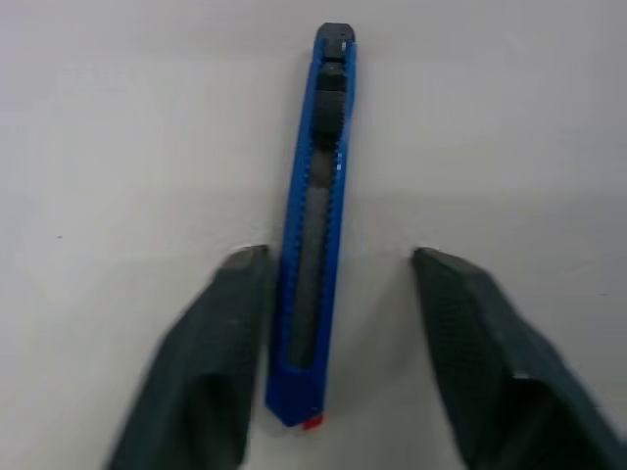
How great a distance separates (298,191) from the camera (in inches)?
4.04

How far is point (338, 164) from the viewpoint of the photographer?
0.345 feet

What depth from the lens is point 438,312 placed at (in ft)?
0.288

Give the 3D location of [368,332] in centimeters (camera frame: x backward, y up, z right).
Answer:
(-9.7, -2.4, 1.4)

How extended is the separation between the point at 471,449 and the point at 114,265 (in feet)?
0.313

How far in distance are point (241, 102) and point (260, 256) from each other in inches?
2.12

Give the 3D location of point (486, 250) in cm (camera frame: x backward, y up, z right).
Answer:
(-10.3, -0.4, 4.7)

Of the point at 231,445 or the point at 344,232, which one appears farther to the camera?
the point at 344,232

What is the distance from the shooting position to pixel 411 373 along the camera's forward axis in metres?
0.093

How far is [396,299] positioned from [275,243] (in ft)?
0.115

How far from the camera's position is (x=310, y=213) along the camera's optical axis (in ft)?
0.333

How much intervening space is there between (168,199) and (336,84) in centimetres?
5.9

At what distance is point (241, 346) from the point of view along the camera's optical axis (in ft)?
0.223

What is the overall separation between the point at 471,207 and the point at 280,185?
0.178 ft

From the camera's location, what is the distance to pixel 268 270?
9.5 cm

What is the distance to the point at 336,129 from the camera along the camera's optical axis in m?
0.108

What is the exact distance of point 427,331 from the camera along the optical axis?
0.094 meters

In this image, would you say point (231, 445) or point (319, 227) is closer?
point (231, 445)

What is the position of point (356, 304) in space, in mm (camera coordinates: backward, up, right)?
(-100, -17, 11)

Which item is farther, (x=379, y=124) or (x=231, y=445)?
(x=379, y=124)

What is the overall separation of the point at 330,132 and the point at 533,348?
72 mm
